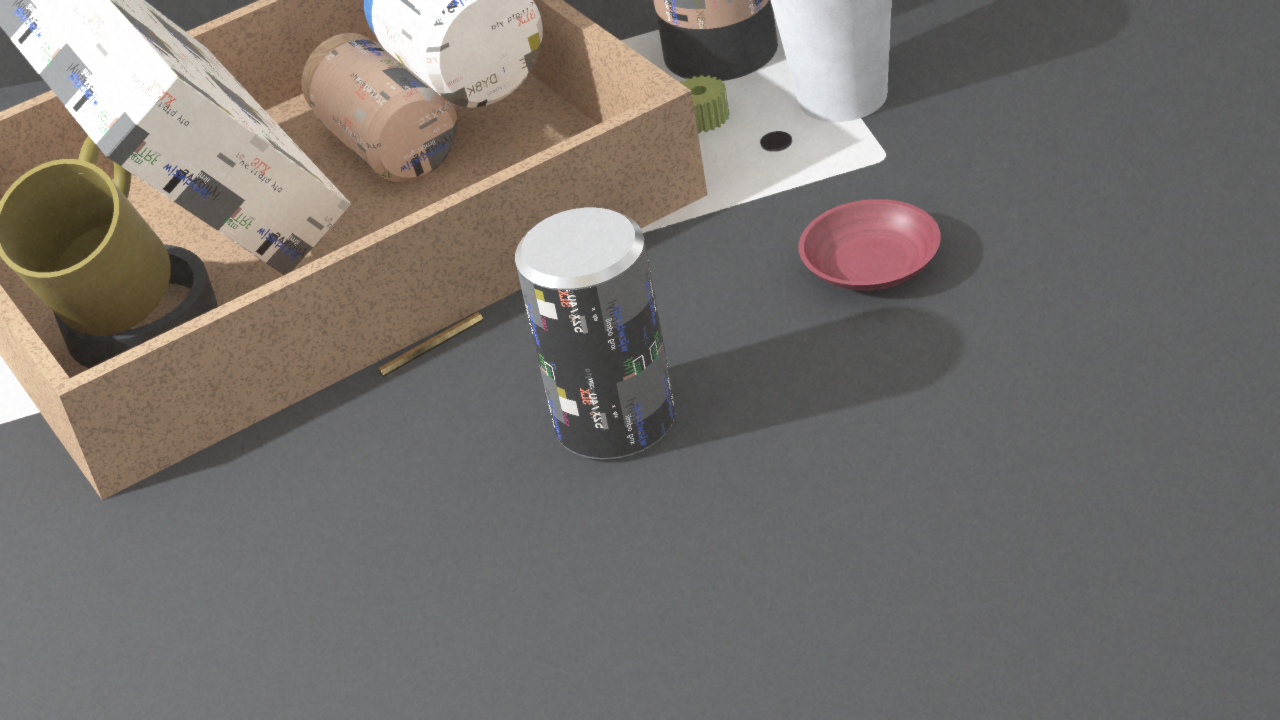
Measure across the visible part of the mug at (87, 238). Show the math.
Physical span ≈ 10.3 cm
Edge pixels: (25, 174), (155, 307)
Span in pixels = √((155 - 25)² + (307 - 174)²) = 186 px
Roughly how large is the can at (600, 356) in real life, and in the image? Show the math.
Physical span ≈ 13.3 cm
Edge pixels: (571, 210), (621, 457)
Span in pixels = √((621 - 571)² + (457 - 210)²) = 252 px
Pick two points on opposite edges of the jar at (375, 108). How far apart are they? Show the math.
Physical span ≈ 6.1 cm
Edge pixels: (346, 145), (408, 69)
Span in pixels = √((408 - 346)² + (145 - 69)²) = 98 px
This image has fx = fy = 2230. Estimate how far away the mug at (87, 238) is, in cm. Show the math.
Distance = focal length · physical span / span in pixels = 2230 · 10.3 / 186 = 123.5 cm
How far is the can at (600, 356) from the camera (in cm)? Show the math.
Distance = focal length · physical span / span in pixels = 2230 · 13.3 / 252 = 117.7 cm
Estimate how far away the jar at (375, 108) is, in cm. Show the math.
Distance = focal length · physical span / span in pixels = 2230 · 6.1 / 98 = 138.8 cm
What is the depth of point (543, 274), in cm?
110.3
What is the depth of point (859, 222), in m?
1.287
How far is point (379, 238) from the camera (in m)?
1.231
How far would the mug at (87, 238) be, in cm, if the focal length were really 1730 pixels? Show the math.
Distance = focal length · physical span / span in pixels = 1730 · 10.3 / 186 = 95.8 cm
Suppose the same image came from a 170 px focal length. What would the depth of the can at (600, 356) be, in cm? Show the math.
Distance = focal length · physical span / span in pixels = 170 · 13.3 / 252 = 9.0 cm
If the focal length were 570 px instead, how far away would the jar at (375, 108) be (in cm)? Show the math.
Distance = focal length · physical span / span in pixels = 570 · 6.1 / 98 = 35.5 cm
